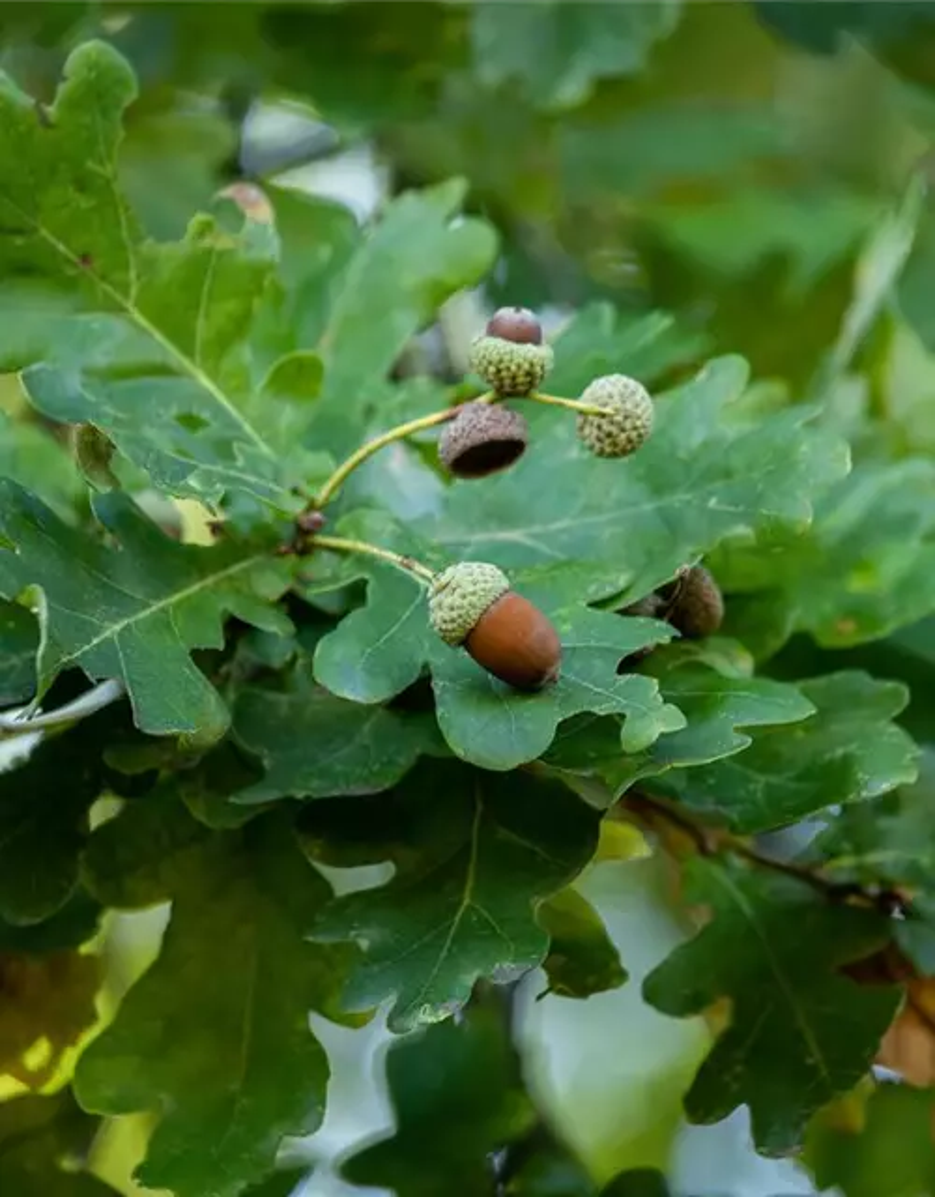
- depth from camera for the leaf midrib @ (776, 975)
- roughly 56.0 cm
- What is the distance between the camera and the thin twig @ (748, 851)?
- roughly 58.9 cm
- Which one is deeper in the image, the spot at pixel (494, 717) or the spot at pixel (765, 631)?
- the spot at pixel (765, 631)
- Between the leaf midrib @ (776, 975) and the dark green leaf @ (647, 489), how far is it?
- roughly 11.3 cm
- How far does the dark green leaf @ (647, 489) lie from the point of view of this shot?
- roughly 54.0 cm
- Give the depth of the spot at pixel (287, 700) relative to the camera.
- roughly 52.2 cm
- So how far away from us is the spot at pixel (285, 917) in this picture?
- roughly 53.7 cm
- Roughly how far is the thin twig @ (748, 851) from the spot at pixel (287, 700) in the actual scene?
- roughly 12.9 cm
